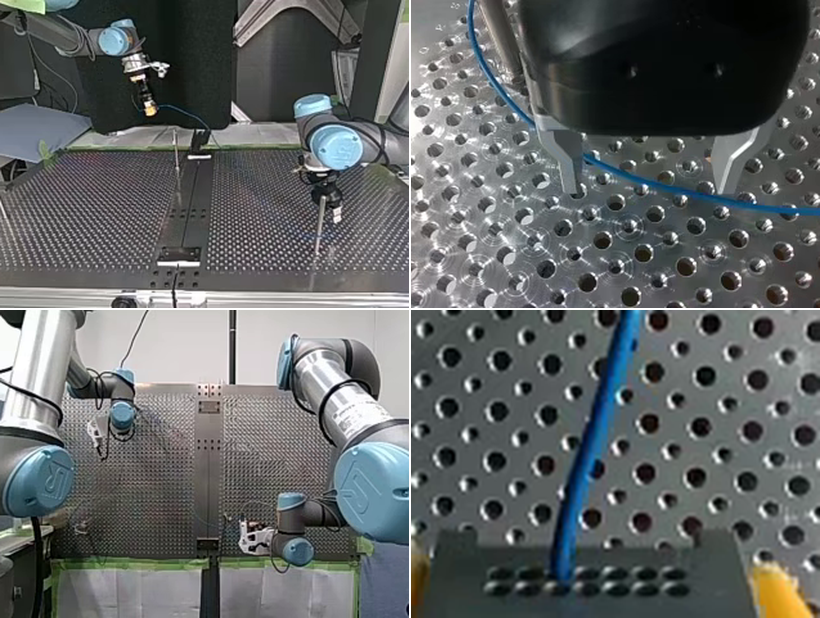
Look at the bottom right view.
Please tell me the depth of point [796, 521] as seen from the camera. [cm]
Approximately 38.0 centimetres.
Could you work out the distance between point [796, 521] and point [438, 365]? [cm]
Approximately 15.4 centimetres.
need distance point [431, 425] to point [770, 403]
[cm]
Approximately 13.3 centimetres.
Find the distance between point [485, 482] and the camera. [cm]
Approximately 38.0 centimetres.
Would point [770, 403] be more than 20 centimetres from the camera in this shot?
Yes.
